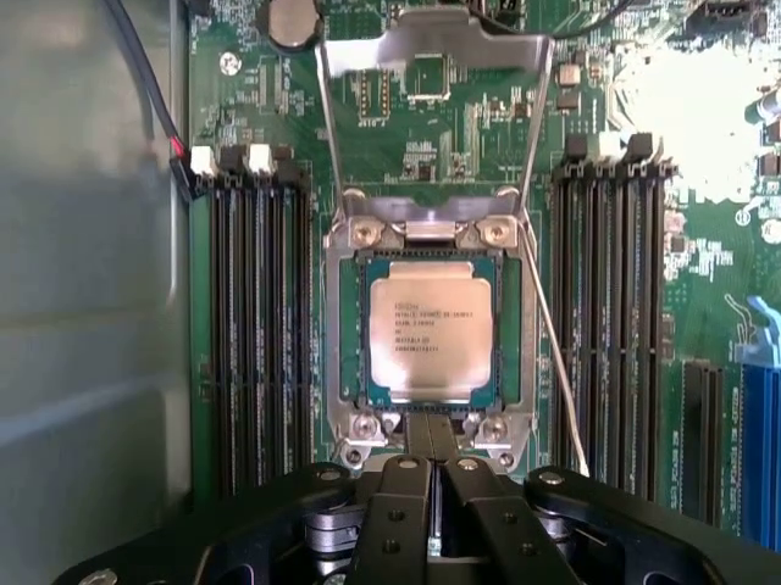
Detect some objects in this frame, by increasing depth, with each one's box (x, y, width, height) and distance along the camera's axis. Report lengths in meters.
1. blue expansion slot: [736, 297, 45, 255]; 0.162 m
2. black expansion slot: [681, 361, 43, 165]; 0.165 m
3. black memory slot: [605, 179, 21, 309]; 0.169 m
4. metal CPU socket bracket: [316, 6, 238, 464]; 0.169 m
5. black expansion slot: [552, 134, 124, 364]; 0.170 m
6. black memory slot: [635, 176, 26, 322]; 0.170 m
7. black memory slot: [588, 178, 21, 300]; 0.170 m
8. black memory slot: [575, 179, 23, 295]; 0.171 m
9. black memory slot: [550, 178, 28, 289]; 0.171 m
10. black memory slot: [616, 180, 21, 310]; 0.172 m
11. green motherboard: [189, 0, 592, 533]; 0.177 m
12. black memory slot: [207, 196, 19, 299]; 0.177 m
13. black memory slot: [238, 189, 23, 299]; 0.179 m
14. black memory slot: [212, 190, 22, 307]; 0.182 m
15. black memory slot: [290, 190, 21, 278]; 0.182 m
16. black memory slot: [260, 188, 26, 293]; 0.183 m

